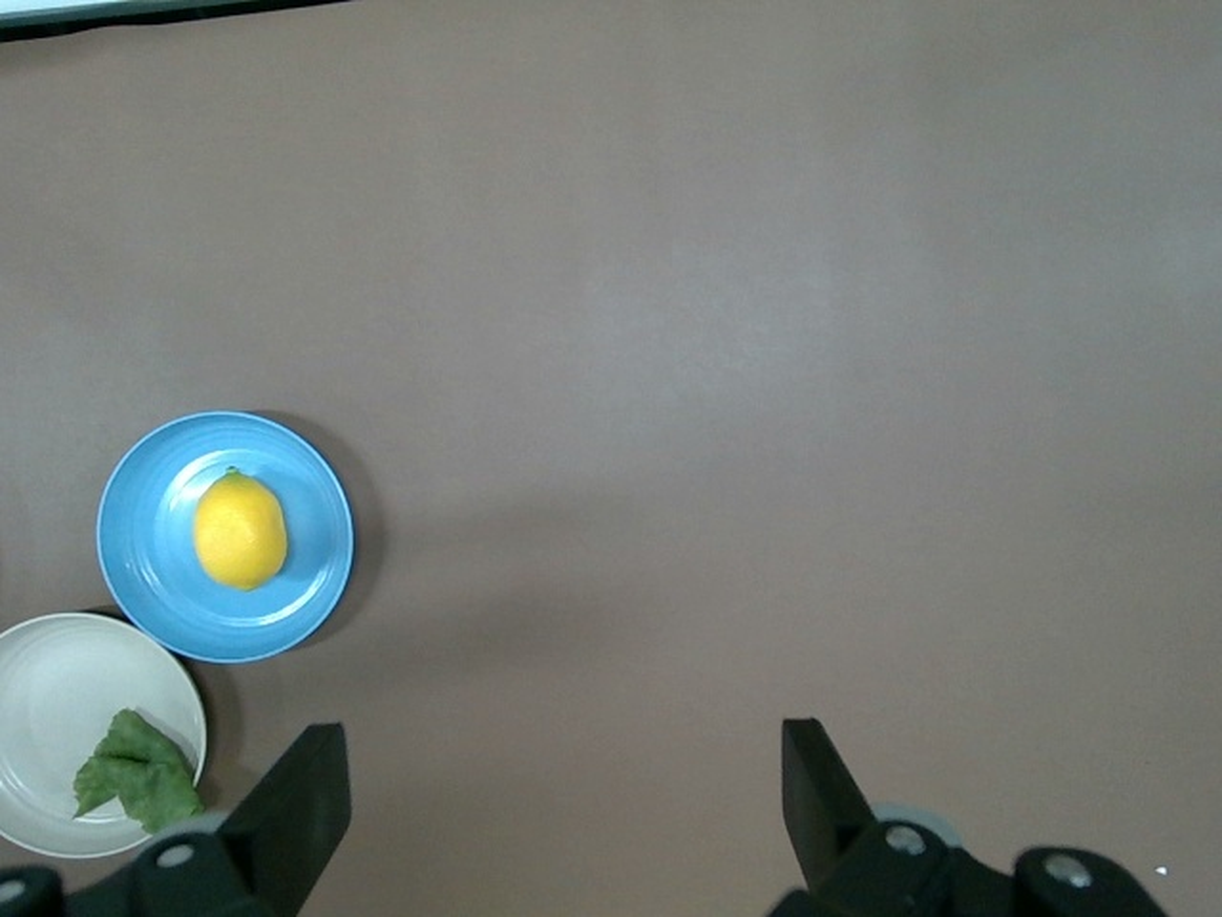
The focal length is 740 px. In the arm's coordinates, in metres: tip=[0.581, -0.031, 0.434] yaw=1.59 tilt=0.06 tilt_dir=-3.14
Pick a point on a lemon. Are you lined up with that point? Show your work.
Lemon: at (241, 532)
Spot straight below the gripper: (597, 506)
Error right in the image ~ -0.256 m
Error up in the image ~ -0.009 m
Image right, in the arm's axes = (cos(yaw), sin(yaw)) = (cos(1.59), sin(1.59)) = (-0.019, 1.000)
Image up, in the arm's axes = (-sin(yaw), cos(yaw)) = (-1.000, -0.019)
Move = error right * image right + error up * image up = -0.256 * (-0.019, 1.000) + (-0.009) * (-1.000, -0.019) = (0.014, -0.256) m
Goal = tip + move = (0.581, -0.031) + (0.014, -0.256) = (0.595, -0.287) m
Distance to move = sqrt(0.014**2 + (-0.256)**2) = 0.256 m
Lined up (within 0.02 m)? 0.256 >= 0.02, so no
